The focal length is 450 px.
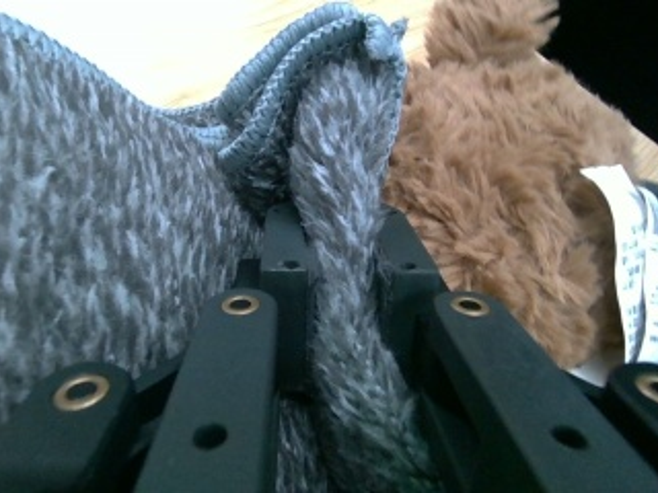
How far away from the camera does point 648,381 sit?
0.210 feet

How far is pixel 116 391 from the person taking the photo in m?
0.06

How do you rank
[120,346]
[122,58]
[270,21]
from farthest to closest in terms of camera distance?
[270,21]
[122,58]
[120,346]

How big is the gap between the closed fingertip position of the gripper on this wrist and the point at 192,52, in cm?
24.2

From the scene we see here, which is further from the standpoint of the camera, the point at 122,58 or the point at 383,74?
the point at 122,58

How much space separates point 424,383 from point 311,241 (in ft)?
0.12

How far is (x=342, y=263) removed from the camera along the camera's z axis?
0.296ft

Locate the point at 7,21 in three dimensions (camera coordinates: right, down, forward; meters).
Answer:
(-0.065, -0.046, 0.086)

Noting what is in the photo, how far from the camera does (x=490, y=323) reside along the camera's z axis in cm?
7.4

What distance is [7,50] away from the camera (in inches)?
3.34

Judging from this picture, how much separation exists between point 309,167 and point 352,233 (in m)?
0.02

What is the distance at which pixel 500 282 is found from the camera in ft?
0.52

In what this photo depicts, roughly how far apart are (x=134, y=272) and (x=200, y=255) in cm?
1.6

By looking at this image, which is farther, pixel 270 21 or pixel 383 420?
pixel 270 21

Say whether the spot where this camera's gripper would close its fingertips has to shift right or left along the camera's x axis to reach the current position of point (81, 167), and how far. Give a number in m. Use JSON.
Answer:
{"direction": "left", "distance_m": 0.050}

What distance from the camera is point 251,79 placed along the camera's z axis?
10.7 centimetres

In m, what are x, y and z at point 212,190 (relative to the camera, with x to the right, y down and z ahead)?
(-0.030, -0.015, 0.114)

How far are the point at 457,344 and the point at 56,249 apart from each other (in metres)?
0.08

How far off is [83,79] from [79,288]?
0.05m

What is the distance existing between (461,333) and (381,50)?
6.4 cm

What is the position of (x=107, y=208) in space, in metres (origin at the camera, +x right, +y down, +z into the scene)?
(-0.047, -0.008, 0.092)

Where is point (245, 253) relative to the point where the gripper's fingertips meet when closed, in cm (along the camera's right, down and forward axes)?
(-2.0, 0.6, 0.9)

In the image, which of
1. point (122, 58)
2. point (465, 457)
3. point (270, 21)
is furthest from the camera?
point (270, 21)

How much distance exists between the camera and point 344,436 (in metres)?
0.08

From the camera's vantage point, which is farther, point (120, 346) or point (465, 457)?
point (120, 346)

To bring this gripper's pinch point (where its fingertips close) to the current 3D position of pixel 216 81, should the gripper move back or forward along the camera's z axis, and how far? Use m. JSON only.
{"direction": "forward", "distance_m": 0.177}

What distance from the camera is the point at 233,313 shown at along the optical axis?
0.07 metres
